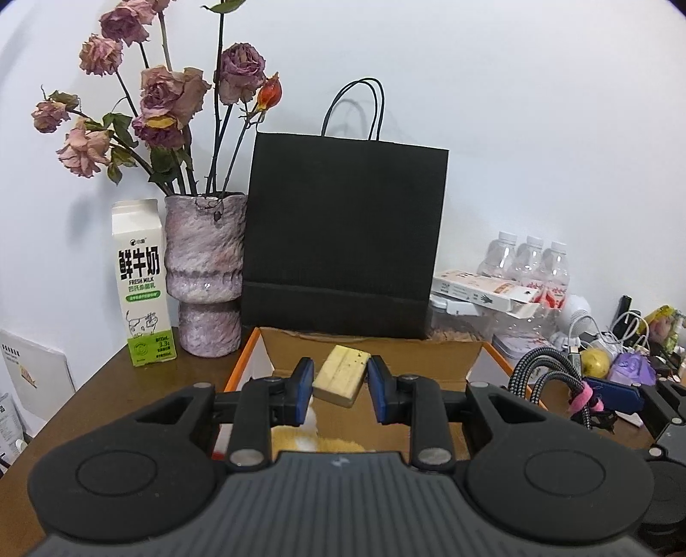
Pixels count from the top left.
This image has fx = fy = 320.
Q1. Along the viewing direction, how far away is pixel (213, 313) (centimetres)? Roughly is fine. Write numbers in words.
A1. forty-four centimetres

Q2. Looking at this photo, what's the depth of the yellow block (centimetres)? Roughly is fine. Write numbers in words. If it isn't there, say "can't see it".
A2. fourteen centimetres

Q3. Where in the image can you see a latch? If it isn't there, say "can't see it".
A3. can't see it

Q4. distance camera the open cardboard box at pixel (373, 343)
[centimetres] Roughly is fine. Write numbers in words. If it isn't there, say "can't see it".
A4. forty-three centimetres

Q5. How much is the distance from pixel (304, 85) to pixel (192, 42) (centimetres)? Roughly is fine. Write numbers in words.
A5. twenty-four centimetres

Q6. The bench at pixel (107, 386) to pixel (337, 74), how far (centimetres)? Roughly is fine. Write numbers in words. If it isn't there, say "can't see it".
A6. fifty-eight centimetres

